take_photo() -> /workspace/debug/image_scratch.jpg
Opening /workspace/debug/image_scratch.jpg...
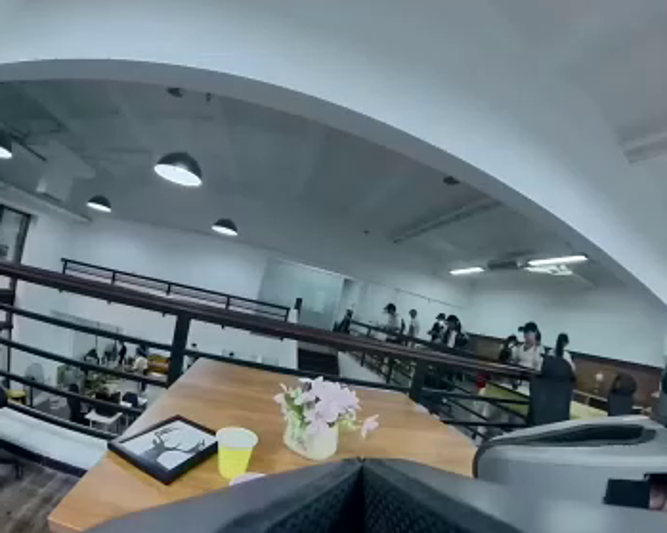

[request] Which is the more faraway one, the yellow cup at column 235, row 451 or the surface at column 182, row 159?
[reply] surface at column 182, row 159
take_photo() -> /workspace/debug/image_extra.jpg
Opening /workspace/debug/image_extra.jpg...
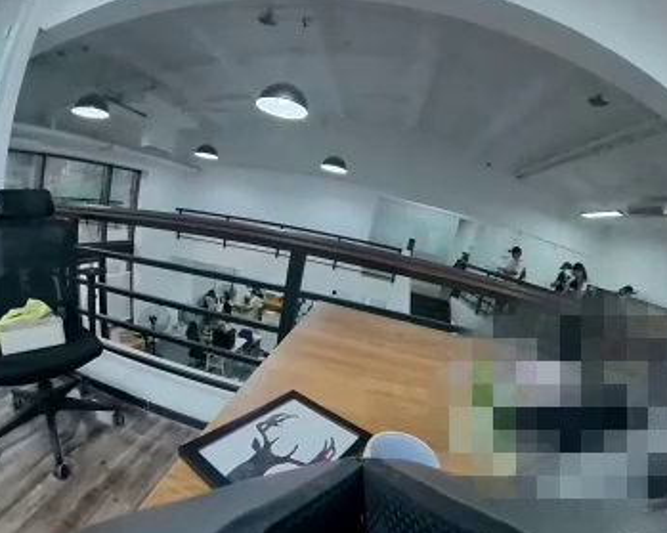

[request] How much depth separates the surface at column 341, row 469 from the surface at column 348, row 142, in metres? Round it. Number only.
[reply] 6.2
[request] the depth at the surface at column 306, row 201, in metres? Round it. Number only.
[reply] 6.7
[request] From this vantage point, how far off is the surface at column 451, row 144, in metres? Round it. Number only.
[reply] 5.9
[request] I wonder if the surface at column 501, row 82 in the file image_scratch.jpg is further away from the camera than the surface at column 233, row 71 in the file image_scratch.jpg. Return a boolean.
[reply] True
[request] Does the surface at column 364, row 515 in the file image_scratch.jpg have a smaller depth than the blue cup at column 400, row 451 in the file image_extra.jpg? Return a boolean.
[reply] True
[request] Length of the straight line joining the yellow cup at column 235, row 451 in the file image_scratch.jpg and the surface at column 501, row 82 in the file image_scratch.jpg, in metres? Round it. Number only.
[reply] 2.6
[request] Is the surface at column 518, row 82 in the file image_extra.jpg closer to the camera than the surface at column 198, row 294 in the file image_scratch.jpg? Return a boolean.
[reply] True
